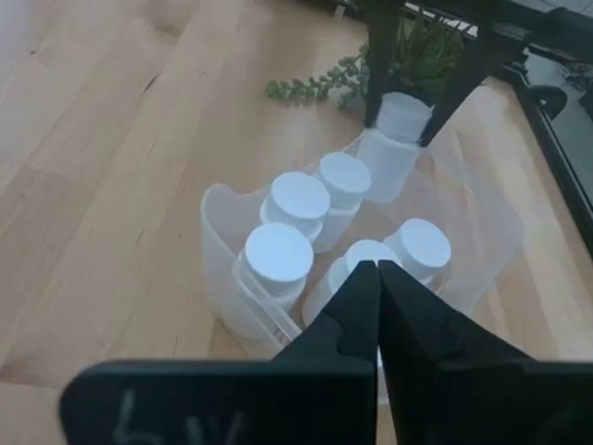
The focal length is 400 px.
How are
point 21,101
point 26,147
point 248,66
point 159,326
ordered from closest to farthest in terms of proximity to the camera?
point 159,326, point 26,147, point 21,101, point 248,66

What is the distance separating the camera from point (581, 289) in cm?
37.6

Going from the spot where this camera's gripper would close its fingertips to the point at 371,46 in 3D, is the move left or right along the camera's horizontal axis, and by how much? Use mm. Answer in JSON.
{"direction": "right", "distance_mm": 26}

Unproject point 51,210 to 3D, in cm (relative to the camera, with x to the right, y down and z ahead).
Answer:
(-15.2, -0.7, 26.5)

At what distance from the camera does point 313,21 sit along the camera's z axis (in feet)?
1.742

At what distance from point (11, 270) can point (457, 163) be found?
408mm

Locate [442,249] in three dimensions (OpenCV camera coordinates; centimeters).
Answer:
(9.3, 1.7, 24.8)

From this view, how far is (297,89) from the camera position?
417 millimetres

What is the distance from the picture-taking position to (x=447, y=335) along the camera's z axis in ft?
0.215

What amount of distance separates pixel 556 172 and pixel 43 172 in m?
0.547

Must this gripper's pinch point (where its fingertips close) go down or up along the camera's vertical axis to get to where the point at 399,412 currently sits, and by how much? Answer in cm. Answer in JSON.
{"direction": "down", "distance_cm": 1.9}

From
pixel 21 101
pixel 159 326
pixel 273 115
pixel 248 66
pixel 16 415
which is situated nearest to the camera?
pixel 16 415

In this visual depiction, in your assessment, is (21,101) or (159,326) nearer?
(159,326)

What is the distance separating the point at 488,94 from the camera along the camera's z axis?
578 millimetres

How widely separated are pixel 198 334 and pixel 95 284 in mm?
66

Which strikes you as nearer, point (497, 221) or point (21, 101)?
point (21, 101)

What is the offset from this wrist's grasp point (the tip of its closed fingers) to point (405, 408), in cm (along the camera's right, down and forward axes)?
(0.0, 1.6, -3.4)

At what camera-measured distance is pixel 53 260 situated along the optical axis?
247 millimetres

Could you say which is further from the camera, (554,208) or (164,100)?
(554,208)

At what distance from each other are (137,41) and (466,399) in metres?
0.430

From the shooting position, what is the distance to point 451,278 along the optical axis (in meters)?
0.333

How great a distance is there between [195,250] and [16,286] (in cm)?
9.8

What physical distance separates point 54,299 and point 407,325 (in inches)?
8.84

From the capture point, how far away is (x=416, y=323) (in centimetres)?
7.1

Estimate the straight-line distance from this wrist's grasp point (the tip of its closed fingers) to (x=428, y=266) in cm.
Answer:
14.3

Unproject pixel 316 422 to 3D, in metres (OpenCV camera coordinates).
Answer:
(0.002, 0.017, 0.035)

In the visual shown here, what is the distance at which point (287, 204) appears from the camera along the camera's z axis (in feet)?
0.758
